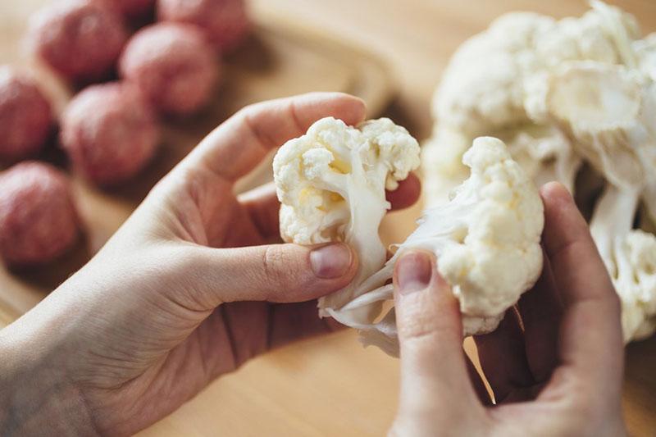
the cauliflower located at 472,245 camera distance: 27.9cm.
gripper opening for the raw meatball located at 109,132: 4.2cm.
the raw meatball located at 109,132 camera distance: 43.2cm.
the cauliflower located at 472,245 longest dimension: 6.3cm.
